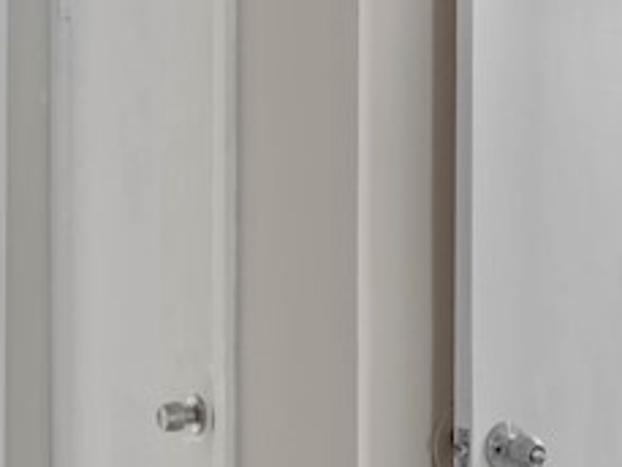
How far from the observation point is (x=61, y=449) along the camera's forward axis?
1.80 metres

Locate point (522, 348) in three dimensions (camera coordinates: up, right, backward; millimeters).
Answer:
(-148, 270, -943)

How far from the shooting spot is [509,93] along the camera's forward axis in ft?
3.15

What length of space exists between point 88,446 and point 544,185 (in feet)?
3.92

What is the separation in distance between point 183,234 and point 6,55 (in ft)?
2.50

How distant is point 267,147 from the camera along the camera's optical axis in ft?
3.73

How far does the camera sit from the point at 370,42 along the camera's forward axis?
959mm

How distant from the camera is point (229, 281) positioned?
1188 millimetres

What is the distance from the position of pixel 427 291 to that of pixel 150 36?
2.70ft

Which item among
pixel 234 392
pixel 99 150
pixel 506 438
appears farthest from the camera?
pixel 99 150

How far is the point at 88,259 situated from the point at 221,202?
64 centimetres

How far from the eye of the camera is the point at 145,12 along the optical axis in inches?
60.9

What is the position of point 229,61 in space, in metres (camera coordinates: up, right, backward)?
(0.26, -0.12, -1.22)

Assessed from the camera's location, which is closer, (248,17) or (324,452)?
(324,452)

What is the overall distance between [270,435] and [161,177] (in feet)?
1.90

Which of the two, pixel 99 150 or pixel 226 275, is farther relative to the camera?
pixel 99 150

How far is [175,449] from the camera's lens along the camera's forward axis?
138 cm

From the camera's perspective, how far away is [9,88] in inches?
72.7

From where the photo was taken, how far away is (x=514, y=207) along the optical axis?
954 mm

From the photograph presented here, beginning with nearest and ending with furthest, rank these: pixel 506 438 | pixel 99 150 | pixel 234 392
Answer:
pixel 506 438
pixel 234 392
pixel 99 150

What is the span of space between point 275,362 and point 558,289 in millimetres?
403

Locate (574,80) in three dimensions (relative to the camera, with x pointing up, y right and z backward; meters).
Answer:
(0.20, 0.36, -1.04)

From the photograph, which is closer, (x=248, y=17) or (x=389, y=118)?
(x=389, y=118)
